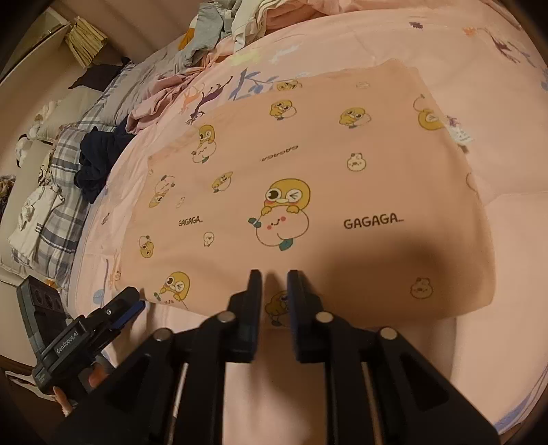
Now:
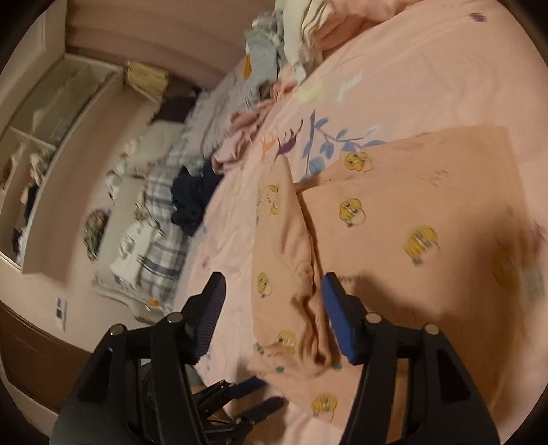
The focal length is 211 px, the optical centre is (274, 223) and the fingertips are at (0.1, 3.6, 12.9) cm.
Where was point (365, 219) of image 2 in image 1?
[292, 116]
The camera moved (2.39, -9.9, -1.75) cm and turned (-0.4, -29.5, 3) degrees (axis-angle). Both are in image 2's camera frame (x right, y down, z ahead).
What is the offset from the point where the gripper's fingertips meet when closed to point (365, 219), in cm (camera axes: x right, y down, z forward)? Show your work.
In image 1: (292, 116)
Lens distortion: too large to triangulate
Estimated depth ≈ 15.6 cm
Right of the camera ≈ 7.2 cm
Down from the camera ≈ -0.3 cm
From the fingertips = (right, down, depth) − fingertips = (7.2, -0.3, 15.6) − (0.1, 3.6, 12.9) = (7.1, -3.9, 2.7) cm
Between the fingers? no
